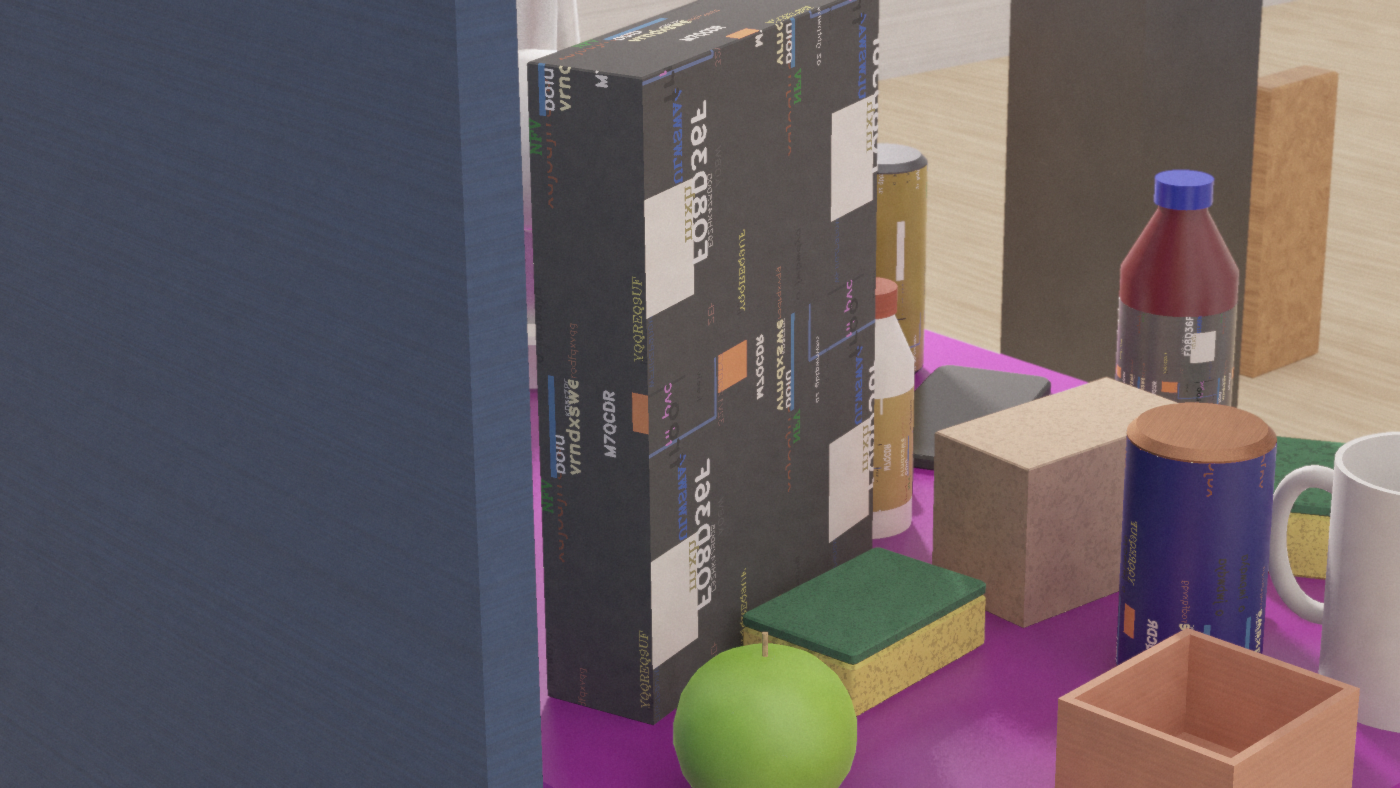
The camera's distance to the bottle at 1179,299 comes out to 4.7 feet.
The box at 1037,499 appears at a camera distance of 4.2 feet.
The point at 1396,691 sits 3.9 feet from the camera.
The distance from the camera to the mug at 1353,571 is 3.9 feet.
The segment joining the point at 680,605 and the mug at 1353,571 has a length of 1.0 feet.
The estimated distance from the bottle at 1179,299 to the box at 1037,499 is 0.6 feet.
